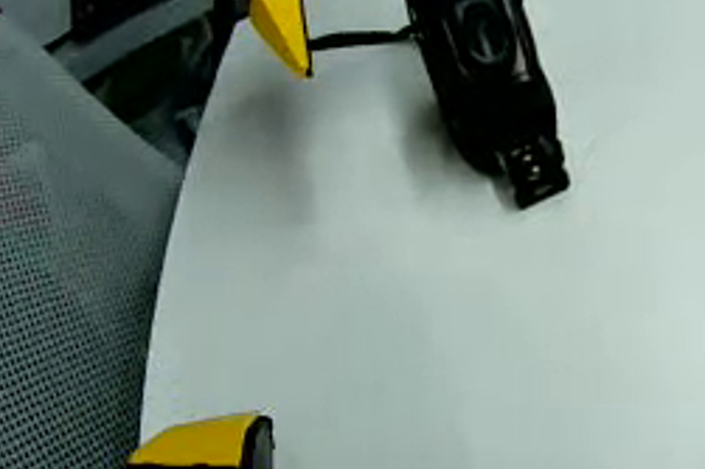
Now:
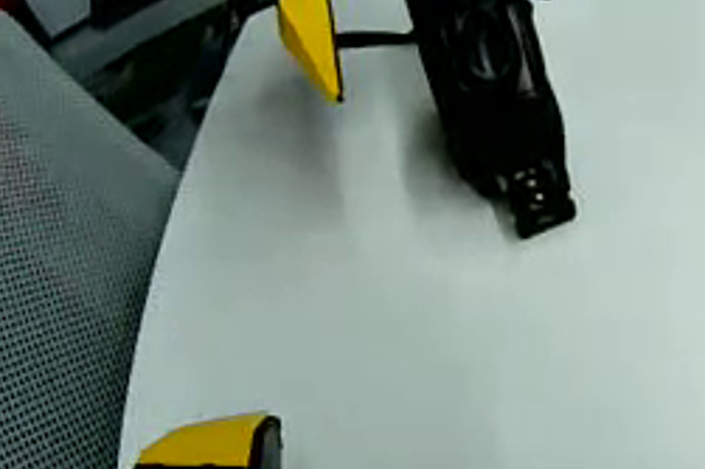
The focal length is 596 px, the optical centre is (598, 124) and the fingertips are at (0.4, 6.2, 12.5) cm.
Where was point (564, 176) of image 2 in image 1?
[557, 149]
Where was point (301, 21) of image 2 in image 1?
out of view
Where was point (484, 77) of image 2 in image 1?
[483, 61]
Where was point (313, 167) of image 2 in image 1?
[314, 160]
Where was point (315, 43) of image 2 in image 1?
[286, 18]
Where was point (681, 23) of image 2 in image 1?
[658, 13]
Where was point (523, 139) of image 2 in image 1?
[519, 117]
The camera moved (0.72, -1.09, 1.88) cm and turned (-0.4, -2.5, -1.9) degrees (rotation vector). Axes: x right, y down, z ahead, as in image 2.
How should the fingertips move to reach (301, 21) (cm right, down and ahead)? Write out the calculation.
In image 1: out of view, so can't triangulate
Depth by eye ≈ 23.3 cm
Right of the camera ≈ -12.9 cm
Down from the camera ≈ -4.5 cm
From the fingertips = (right, down, depth) - fingertips = (-12.9, -4.5, 23.3) - (0.4, 6.2, 12.5) = (-13.3, -10.7, 10.8) cm
Between the fingers? no
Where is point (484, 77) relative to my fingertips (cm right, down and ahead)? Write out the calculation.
In image 1: (483, 61)
Lens distortion: small
Corrected for the turn = (483, 61) rotated by (0.4, 2.5, 1.9) degrees = (512, 54)
Parallax in x = 512 - 484 = 28 px
Pixels from centre = 512 - 598 = -86 px
Depth = (focal length * move right - pixels from centre * move ahead) / parallax = (596 * 0.72 - (-86) * 1.88) / 28 = (429.12 - (-161.68)) / 28 = 590.8 / 28 = 21.1 cm
Right of the camera = (x - centre x) * depth / focal length = (484 - 598) * 21.1 / 596 = -4.0 cm
Down from the camera = (y - centre y) * depth / focal length = (77 - 124) * 21.1 / 596 = -1.7 cm
From the fingertips = (right, down, depth) - fingertips = (-4.0, -1.7, 21.1) - (0.4, 6.2, 12.5) = (-4.4, -7.9, 8.6) cm
Between the fingers? no
